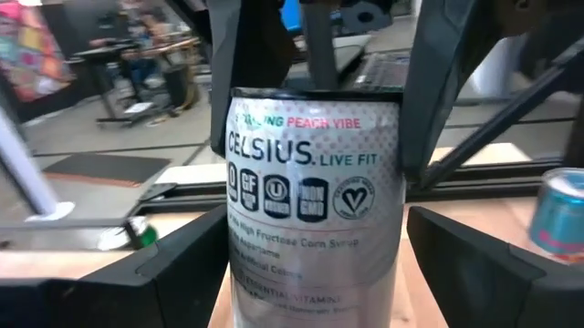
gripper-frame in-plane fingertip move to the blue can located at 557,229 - 23 cm right and 9 cm down
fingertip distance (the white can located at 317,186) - 4 cm
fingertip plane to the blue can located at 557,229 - 14 cm
